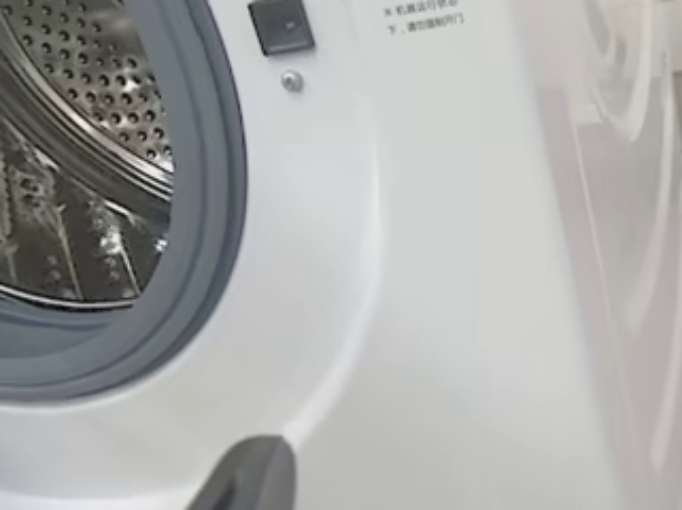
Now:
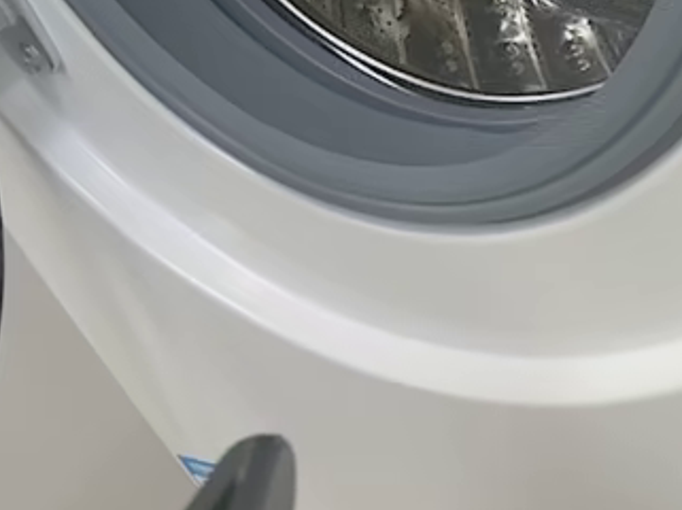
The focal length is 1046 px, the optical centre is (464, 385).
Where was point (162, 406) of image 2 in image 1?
out of view
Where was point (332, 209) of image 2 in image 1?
out of view
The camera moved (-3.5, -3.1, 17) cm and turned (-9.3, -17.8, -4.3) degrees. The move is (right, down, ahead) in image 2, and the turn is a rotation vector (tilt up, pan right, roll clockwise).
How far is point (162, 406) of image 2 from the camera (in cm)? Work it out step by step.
In image 1: out of view, so can't triangulate
Depth by eye ≈ 62.3 cm
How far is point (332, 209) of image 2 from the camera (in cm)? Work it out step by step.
In image 1: out of view, so can't triangulate
Depth by eye ≈ 45.3 cm
